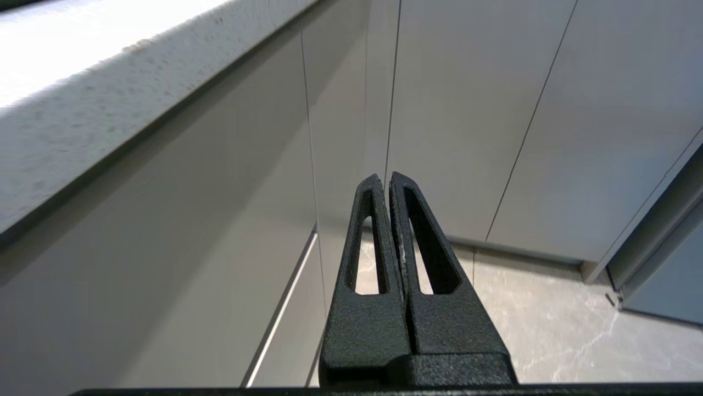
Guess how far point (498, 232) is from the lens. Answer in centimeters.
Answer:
Its depth is about 102.6 centimeters.
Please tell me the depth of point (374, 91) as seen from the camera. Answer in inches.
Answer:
About 32.7 inches from the camera.
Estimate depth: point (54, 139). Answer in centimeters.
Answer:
The depth is 13.0 centimeters.
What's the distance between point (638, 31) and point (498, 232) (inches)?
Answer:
22.2 inches or so.
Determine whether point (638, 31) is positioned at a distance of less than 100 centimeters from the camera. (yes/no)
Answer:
yes
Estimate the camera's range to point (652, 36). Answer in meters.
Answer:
Its depth is about 0.624 meters.
